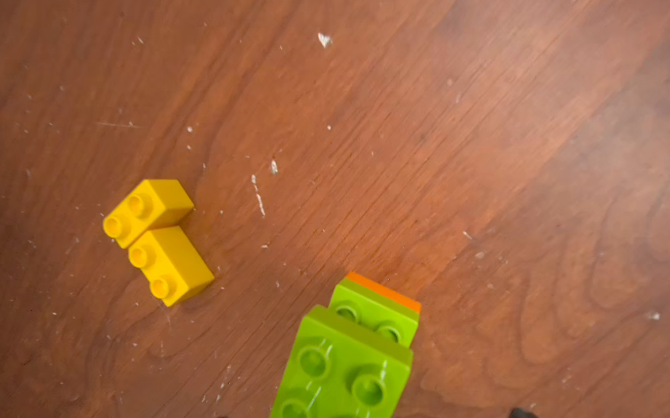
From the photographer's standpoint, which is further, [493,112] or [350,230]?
[350,230]

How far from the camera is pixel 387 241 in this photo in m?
0.15

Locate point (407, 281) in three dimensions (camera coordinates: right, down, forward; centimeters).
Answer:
(3.5, 3.2, 15.1)

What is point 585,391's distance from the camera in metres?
0.13

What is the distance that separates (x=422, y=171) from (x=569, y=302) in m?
0.08

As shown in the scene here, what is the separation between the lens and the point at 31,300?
0.744 feet

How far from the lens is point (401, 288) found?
152 mm

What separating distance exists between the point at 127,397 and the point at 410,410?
0.17 meters

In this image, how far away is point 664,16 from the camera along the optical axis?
11.4 centimetres

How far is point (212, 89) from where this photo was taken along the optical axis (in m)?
0.17

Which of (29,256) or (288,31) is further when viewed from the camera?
(29,256)

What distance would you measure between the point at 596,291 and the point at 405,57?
12.4 centimetres

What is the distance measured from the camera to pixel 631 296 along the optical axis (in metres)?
0.12

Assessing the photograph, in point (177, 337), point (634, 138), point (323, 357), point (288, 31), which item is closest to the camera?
point (323, 357)

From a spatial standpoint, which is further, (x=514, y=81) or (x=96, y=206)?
(x=96, y=206)

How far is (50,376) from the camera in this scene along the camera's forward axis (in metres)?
0.23

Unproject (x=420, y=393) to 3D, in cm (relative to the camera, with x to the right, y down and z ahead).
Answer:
(4.2, 8.5, 15.3)

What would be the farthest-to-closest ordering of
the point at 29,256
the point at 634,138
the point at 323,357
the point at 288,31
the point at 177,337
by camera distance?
1. the point at 29,256
2. the point at 177,337
3. the point at 288,31
4. the point at 634,138
5. the point at 323,357

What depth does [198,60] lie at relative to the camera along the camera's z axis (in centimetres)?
17.5

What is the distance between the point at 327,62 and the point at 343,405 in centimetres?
13.0

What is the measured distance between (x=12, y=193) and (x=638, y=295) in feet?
1.09

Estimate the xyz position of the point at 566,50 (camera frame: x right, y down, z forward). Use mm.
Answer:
(91, -58, 125)

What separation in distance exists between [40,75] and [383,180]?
19.3 centimetres
